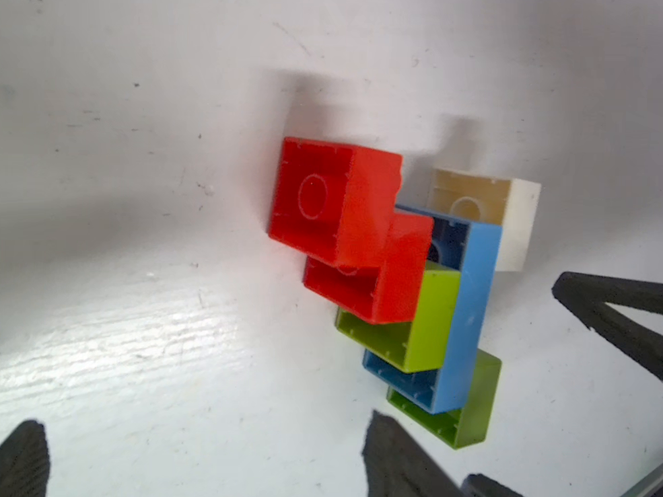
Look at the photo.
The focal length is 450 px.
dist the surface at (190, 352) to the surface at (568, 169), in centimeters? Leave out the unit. 21.3
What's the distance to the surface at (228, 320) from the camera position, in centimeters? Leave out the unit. 14.6
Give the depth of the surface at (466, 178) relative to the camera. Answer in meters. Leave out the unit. 0.189
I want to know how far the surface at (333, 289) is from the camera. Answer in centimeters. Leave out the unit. 15.4
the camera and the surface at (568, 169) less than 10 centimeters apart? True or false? false
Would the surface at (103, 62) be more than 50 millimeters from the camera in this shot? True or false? true
